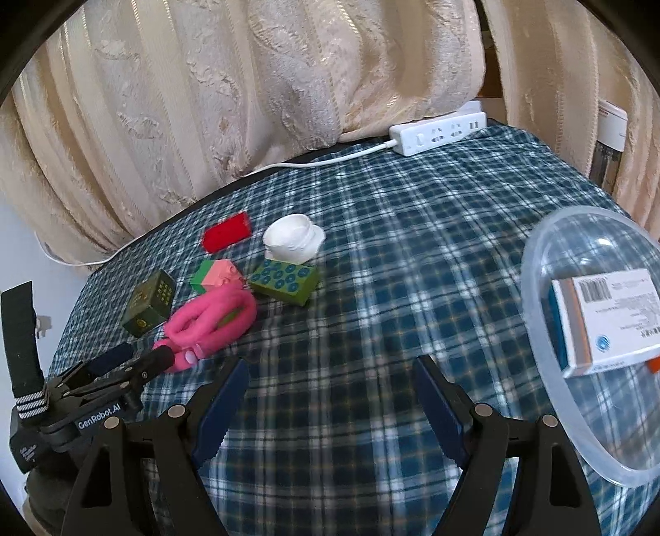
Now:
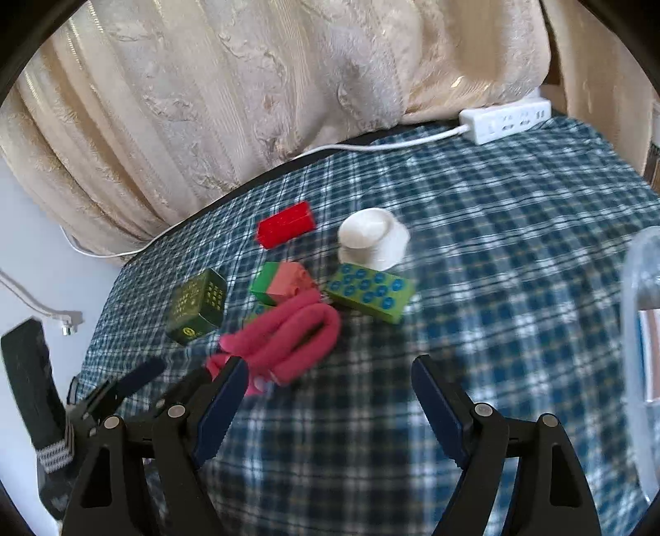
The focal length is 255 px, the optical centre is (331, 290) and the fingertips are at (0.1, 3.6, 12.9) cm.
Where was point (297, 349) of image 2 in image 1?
[217, 328]
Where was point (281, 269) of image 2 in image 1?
[215, 265]
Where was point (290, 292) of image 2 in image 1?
[218, 283]
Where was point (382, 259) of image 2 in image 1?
[298, 255]
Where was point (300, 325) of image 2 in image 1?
[221, 308]
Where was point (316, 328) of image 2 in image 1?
[235, 311]
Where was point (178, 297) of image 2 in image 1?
[135, 295]
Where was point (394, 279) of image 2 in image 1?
[301, 268]
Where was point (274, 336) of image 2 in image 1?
[199, 318]
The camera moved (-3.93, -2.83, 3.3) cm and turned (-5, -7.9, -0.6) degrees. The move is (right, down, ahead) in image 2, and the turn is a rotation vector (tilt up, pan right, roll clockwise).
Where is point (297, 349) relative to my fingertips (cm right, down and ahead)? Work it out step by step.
In image 1: (217, 328)
Lens distortion: small
Without the rotation = (217, 328) rotated by (5, 7.9, 0.6) degrees = (258, 303)
Parallax in y = 303 − 349 = -46 px
Pixels from centre = 303 − 290 = 13 px
Depth = (focal length × move down − pixels from centre × move ahead) / parallax = (255 × (-2.83) − 13 × 3.3) / (-46) = (-721.65 − 42.9) / (-46) = -764.55 / (-46) = 16.6 cm
Right of the camera = (x − centre x) × depth / focal length = (297 − 331) × 16.6 / 255 = -2.2 cm
Down from the camera = (y − centre y) × depth / focal length = (349 − 290) × 16.6 / 255 = 3.8 cm
From the fingertips = (right, down, depth) − fingertips = (-2.2, 3.8, 16.6) − (0.1, 3.6, 12.9) = (-2.3, 0.2, 3.7) cm
If I closed now, would that point be between the fingertips? no
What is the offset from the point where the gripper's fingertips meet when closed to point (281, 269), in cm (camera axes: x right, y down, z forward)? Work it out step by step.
In image 1: (215, 265)
Lens distortion: too large to triangulate
Estimated depth ≈ 20.6 cm
Right of the camera = (x − centre x) × depth / focal length = (281 − 331) × 20.6 / 255 = -4.0 cm
Down from the camera = (y − centre y) × depth / focal length = (269 − 290) × 20.6 / 255 = -1.7 cm
From the fingertips = (right, down, depth) − fingertips = (-4.0, -1.7, 20.6) − (0.1, 3.6, 12.9) = (-4.1, -5.3, 7.7) cm
If I closed now, would that point be between the fingertips? no
